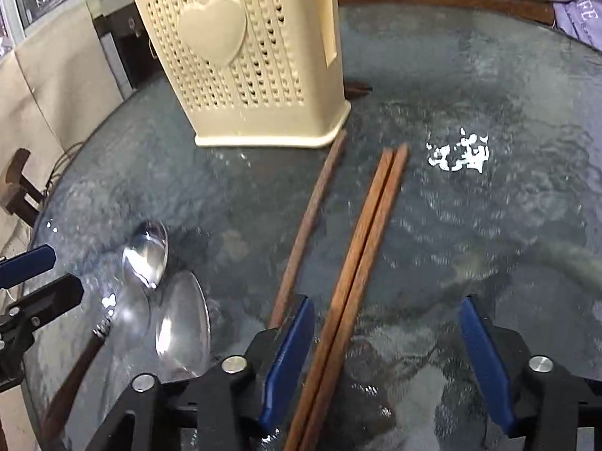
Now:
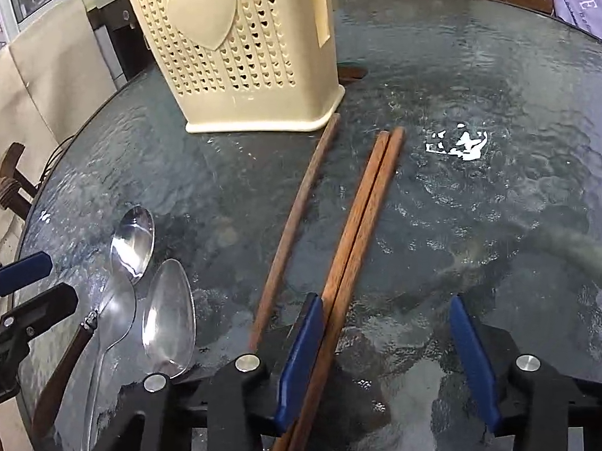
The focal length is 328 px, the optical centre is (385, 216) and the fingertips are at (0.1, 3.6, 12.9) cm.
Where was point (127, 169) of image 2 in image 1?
[136, 180]
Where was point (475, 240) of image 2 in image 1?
[477, 255]
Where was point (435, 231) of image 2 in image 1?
[439, 246]
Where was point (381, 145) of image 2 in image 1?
[386, 162]
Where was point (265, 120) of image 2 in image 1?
[274, 135]
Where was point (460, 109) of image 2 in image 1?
[462, 125]
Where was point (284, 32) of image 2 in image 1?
[293, 50]
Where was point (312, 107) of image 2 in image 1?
[319, 123]
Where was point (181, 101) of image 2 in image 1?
[191, 115]
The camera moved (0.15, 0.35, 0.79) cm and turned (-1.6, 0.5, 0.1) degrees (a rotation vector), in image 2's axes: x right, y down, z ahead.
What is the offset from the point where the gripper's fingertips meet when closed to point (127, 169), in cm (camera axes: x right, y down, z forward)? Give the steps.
In image 1: (136, 180)
Lens distortion: too large to triangulate
Depth by eye ~ 22.0 cm
Right of the camera ~ -22.8 cm
Down from the camera ~ -4.2 cm
From the fingertips = (right, down, depth) - fingertips = (-22.8, -4.2, 22.0) - (0.1, 3.6, 12.9) = (-22.9, -7.8, 9.1) cm
Would closing now pinch that exact spot? no
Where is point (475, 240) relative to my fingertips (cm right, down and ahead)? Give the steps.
In image 1: (477, 255)
Lens distortion: small
Without the rotation = (477, 255) rotated by (1.6, -0.5, -0.1) degrees = (474, 245)
Parallax in y = 245 - 240 = 5 px, too small to triangulate
Depth by eye ~ 15.6 cm
Right of the camera = (x - centre x) * depth / focal length = (475 - 385) * 15.6 / 328 = 4.3 cm
Down from the camera = (y - centre y) * depth / focal length = (240 - 216) * 15.6 / 328 = 1.1 cm
From the fingertips = (right, down, depth) - fingertips = (4.3, 1.1, 15.6) - (0.1, 3.6, 12.9) = (4.2, -2.5, 2.7) cm
Would closing now pinch that exact spot? no
